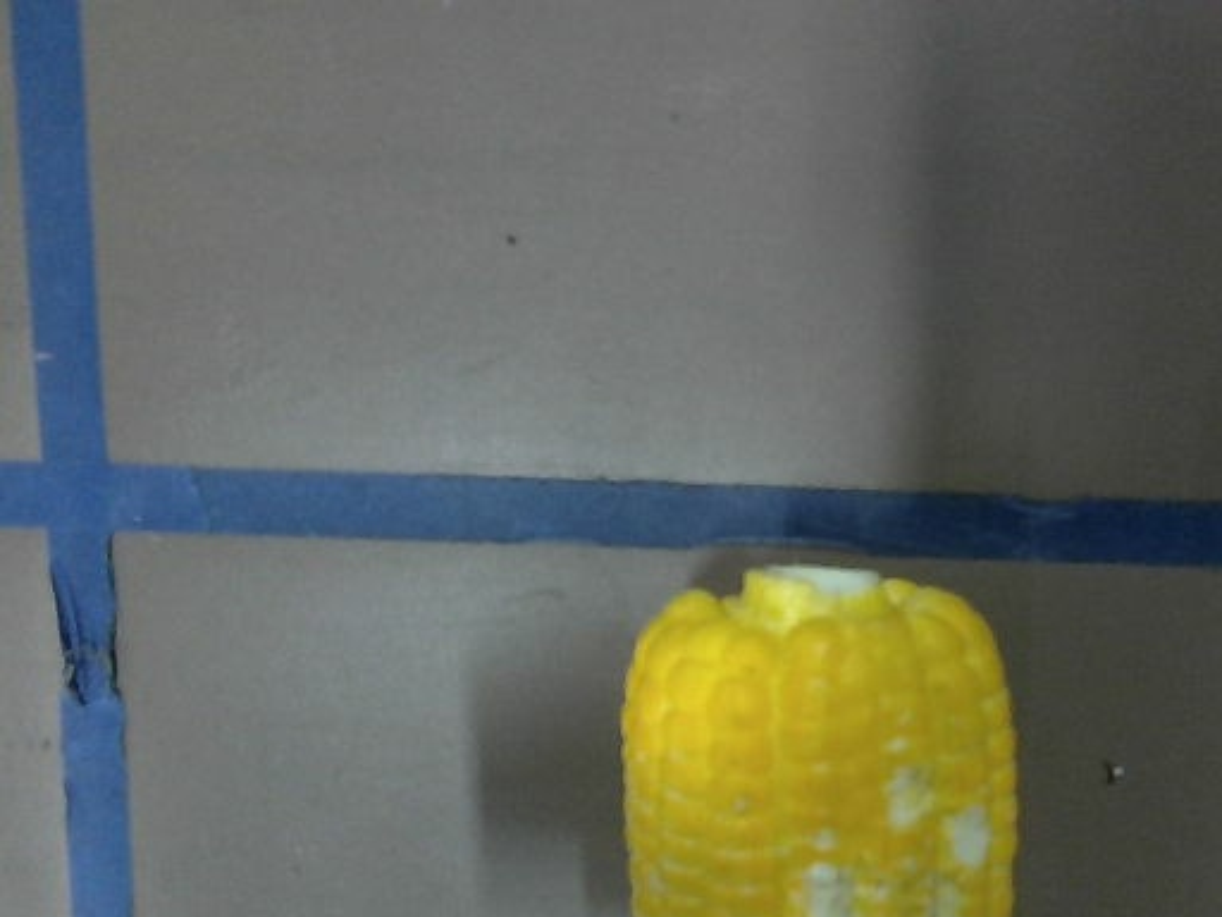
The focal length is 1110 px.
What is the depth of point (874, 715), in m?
0.126
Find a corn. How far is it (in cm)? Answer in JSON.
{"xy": [819, 717], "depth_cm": 12.6}
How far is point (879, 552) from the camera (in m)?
0.167
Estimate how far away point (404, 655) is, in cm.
17.0
